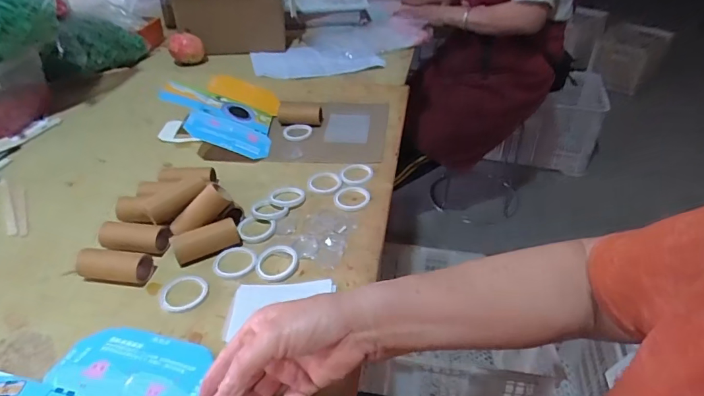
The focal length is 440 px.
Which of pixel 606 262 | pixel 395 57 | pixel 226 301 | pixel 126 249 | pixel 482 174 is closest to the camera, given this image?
pixel 606 262

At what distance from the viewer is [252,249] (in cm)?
52.7

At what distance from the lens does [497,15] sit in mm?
1267

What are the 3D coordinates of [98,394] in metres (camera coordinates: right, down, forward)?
(-0.210, 0.163, 0.368)

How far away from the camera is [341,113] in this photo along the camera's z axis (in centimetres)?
81.1

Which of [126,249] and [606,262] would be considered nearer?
[606,262]

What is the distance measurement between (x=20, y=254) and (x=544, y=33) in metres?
1.373

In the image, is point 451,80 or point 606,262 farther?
point 451,80

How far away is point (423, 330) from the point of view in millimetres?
346

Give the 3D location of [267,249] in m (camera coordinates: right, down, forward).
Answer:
(-0.097, 0.059, 0.514)

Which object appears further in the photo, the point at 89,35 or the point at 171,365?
the point at 89,35

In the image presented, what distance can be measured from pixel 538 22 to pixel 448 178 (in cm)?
76.9

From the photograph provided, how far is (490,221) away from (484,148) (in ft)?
1.449

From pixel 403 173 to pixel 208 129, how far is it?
90.3 cm

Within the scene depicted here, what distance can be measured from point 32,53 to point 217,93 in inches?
12.34

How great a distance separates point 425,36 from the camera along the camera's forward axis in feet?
3.776

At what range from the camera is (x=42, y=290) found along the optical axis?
19.11 inches

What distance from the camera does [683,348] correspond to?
0.282 metres

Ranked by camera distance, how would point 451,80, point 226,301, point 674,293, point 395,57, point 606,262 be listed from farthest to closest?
1. point 451,80
2. point 395,57
3. point 226,301
4. point 606,262
5. point 674,293

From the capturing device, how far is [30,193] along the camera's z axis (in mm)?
620

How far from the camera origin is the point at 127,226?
52.9cm

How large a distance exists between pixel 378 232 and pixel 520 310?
211mm

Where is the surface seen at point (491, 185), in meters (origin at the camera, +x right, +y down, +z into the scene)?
(0.638, -0.059, 2.032)
